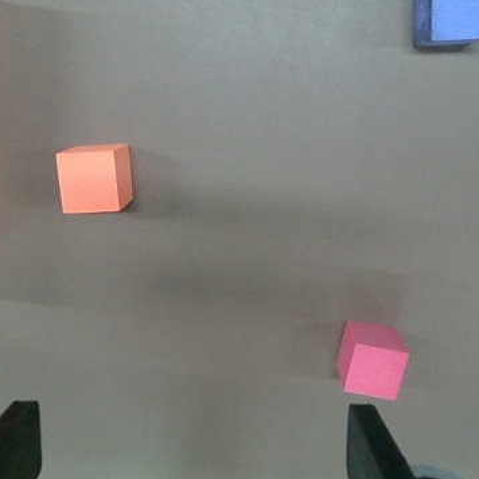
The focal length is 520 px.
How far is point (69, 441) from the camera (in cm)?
67.1
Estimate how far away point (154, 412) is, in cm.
65.3
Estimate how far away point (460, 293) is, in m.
0.59
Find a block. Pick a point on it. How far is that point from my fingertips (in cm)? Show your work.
Where the fingertips would meet: at (196, 415), depth ≈ 16.4 cm
Block: at (373, 354), depth ≈ 55.1 cm
Forward = object depth - fingertip depth = 55.1 - 16.4 = 38.7 cm
Right of the fingertips ≈ 16.3 cm
Down from the fingertips ≈ 8.2 cm
Straight-line distance = √(forward² + right² + down²) = √(38.7² + 16.3² + 8.2²) = 42.8 cm
